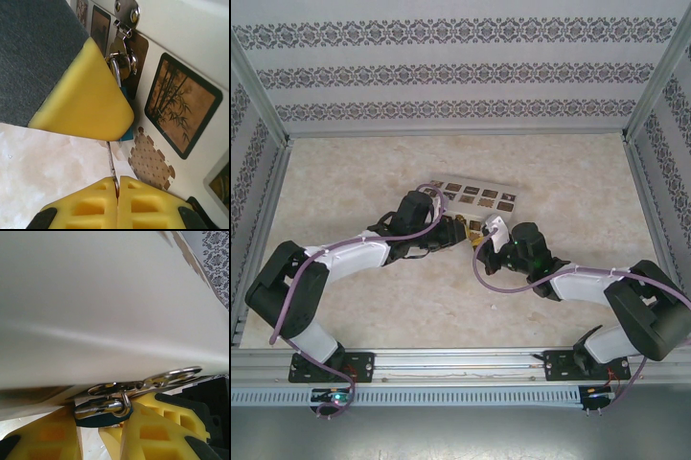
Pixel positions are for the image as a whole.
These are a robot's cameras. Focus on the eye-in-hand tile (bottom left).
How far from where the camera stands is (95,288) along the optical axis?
0.144 feet

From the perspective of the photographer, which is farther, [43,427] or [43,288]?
[43,427]

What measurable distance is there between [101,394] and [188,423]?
0.083 meters

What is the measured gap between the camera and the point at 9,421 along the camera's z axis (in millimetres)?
152

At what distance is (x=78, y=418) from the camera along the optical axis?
0.244 ft

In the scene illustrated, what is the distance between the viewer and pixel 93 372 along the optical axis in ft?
0.176

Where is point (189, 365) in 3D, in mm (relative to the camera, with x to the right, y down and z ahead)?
(28, 7, 71)

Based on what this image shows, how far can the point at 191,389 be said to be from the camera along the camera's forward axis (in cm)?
16.7

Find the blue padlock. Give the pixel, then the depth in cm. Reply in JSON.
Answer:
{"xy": [102, 418], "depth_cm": 7.6}

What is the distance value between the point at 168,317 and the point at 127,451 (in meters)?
0.043

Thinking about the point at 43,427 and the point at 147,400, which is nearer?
the point at 43,427

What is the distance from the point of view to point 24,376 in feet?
0.146

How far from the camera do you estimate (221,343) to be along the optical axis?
0.268 feet

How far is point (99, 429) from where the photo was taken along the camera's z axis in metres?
0.117

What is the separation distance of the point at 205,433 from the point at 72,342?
0.122m

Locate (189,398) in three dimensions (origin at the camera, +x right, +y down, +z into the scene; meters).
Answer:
(0.064, 0.046, 0.165)

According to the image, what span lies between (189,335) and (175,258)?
0.106 feet
